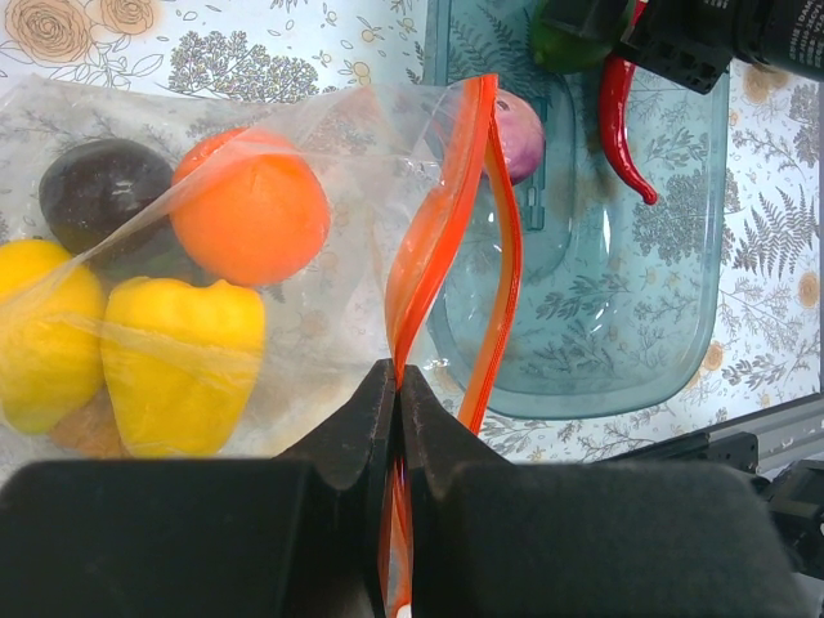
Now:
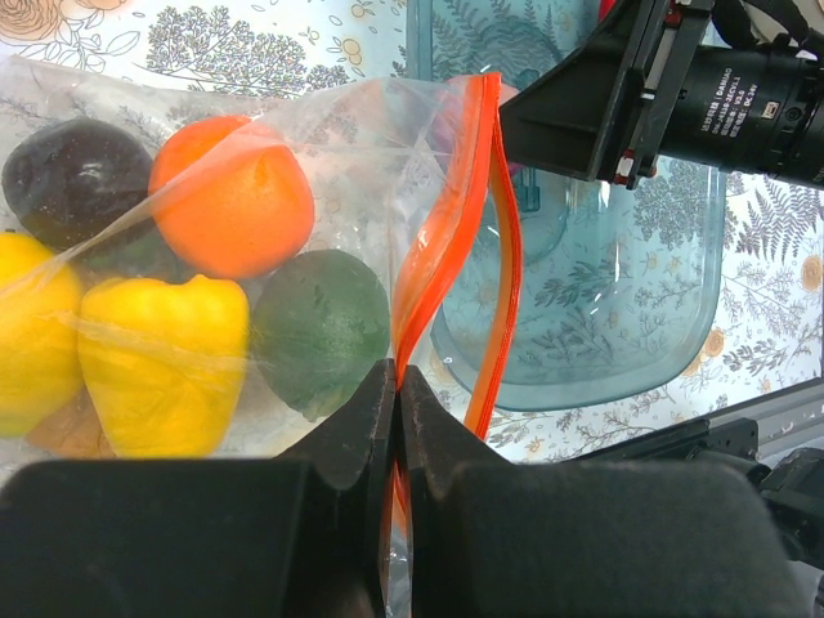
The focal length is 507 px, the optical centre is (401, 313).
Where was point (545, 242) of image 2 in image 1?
[546, 258]
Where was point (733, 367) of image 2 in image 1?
[732, 381]
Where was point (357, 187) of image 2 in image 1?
[365, 201]
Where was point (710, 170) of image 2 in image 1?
[707, 189]
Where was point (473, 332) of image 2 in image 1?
[476, 342]
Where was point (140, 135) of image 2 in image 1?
[162, 151]
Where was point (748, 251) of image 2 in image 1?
[745, 267]
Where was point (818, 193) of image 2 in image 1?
[813, 211]
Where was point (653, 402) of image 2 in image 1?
[653, 414]
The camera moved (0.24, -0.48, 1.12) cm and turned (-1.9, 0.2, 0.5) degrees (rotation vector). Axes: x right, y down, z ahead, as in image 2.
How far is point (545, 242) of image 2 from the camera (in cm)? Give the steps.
Match in image 1: (546, 258)
Lens distortion: small
Without the rotation = (546, 258) rotated by (1.9, -0.2, -0.5) degrees = (544, 240)
Shift in y = 240 - 242 = -2 px, too small to triangulate
Estimated depth ≈ 40.1 cm
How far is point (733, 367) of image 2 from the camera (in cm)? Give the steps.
Match in image 1: (732, 381)
Lens distortion: small
Without the rotation = (732, 381) rotated by (1.9, -0.2, -0.5) degrees = (729, 361)
Shift in y = 361 - 367 = -6 px, too small to triangulate
Estimated depth ≈ 51.5 cm
